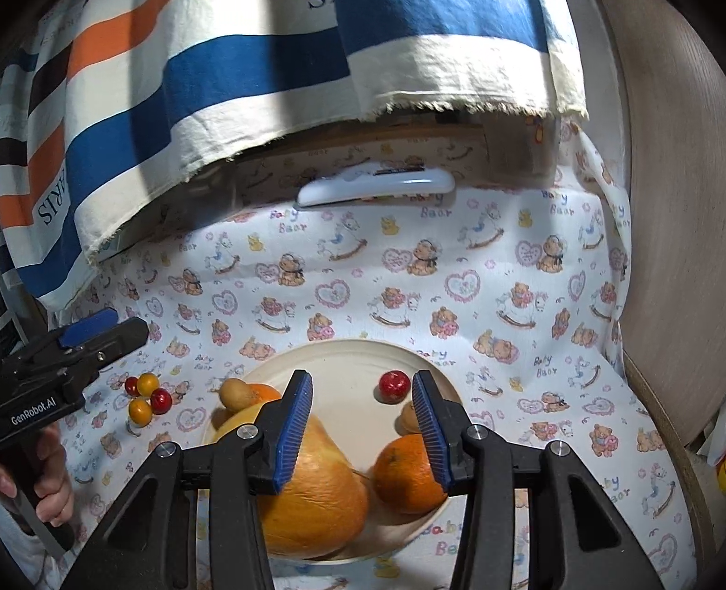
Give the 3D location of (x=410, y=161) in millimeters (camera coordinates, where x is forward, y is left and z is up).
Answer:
(320, -58, 163)

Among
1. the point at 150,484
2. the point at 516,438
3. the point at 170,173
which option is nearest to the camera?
the point at 150,484

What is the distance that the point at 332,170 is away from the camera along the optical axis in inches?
13.02

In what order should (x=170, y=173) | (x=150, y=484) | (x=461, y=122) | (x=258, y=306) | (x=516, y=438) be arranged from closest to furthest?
(x=150, y=484)
(x=516, y=438)
(x=170, y=173)
(x=258, y=306)
(x=461, y=122)

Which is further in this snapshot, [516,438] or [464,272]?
[464,272]

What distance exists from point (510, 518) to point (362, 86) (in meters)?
0.236

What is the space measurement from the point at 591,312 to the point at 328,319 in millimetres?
301

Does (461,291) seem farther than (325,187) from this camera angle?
Yes

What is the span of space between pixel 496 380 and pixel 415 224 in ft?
0.554

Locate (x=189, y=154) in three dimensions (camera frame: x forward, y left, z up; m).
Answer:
(0.175, 0.136, 0.112)

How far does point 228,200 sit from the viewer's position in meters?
0.287

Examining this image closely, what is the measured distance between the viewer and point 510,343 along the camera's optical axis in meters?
0.255

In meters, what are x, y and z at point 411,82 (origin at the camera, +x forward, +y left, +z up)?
(0.144, -0.031, 0.136)

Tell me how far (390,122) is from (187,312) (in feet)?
1.210

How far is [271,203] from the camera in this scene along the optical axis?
0.303 m

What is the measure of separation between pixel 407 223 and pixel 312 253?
9.3 centimetres

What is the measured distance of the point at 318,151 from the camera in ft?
1.121

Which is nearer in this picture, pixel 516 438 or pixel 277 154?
pixel 516 438

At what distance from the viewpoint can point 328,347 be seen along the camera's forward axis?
259 millimetres

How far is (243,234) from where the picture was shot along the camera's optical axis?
0.263 m

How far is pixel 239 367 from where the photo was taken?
28.5 cm

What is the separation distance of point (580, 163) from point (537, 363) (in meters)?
0.231

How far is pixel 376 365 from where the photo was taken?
0.248 meters
